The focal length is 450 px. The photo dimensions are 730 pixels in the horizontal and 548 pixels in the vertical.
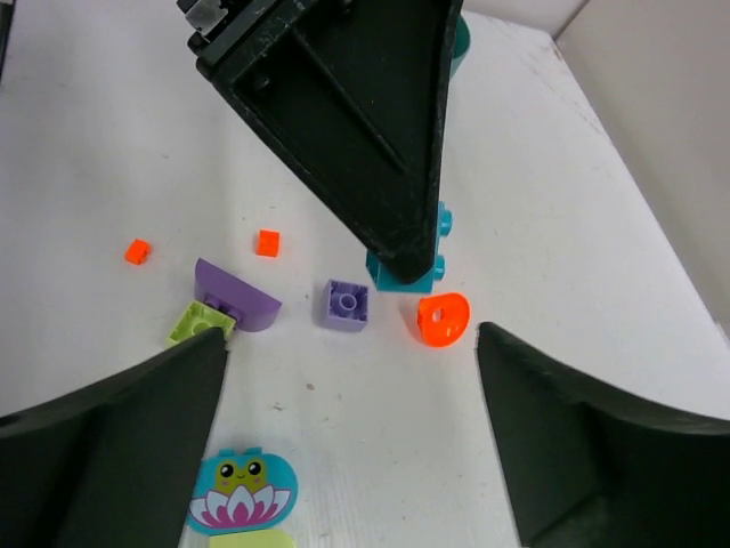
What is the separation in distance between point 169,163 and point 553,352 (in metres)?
0.37

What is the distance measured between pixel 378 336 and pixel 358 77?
9.96 inches

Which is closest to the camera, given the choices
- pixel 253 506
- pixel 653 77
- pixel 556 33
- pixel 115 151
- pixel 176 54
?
pixel 253 506

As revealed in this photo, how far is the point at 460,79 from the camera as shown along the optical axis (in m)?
0.57

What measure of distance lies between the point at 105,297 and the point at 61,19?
27.4 cm

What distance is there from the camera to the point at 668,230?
58.6 cm

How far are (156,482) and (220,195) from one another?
296 mm

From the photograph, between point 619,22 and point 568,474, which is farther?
point 619,22

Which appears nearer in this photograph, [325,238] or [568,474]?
[568,474]

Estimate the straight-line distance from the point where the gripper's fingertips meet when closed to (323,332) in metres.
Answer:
0.19

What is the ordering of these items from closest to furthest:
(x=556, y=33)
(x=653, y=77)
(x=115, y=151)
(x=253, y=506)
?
(x=253, y=506), (x=115, y=151), (x=653, y=77), (x=556, y=33)

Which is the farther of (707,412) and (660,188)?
(660,188)

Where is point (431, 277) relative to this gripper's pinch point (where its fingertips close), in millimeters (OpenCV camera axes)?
(27, -19, 2)

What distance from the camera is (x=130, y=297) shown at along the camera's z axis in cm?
30.3

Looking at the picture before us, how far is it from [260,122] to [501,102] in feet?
1.76

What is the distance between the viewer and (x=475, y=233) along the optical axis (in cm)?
44.7

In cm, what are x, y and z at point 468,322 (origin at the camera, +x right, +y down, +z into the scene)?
(8.8, 3.9, 39.2)

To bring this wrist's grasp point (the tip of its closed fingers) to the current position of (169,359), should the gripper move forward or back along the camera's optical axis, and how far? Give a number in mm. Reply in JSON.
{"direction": "back", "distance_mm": 37}

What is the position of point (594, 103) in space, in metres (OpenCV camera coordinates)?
(0.345, -0.264, 0.677)

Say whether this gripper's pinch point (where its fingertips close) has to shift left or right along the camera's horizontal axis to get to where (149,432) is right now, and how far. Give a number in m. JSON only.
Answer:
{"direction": "left", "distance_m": 0.042}

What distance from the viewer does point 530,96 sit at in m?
0.61

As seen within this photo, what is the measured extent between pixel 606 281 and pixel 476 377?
217mm

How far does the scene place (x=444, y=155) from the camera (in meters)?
0.49

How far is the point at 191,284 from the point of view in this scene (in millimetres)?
322

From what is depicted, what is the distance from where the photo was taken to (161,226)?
1.096 feet

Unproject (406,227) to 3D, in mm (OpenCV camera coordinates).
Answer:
(12, -15, 137)

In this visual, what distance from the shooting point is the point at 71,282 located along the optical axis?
11.55 inches
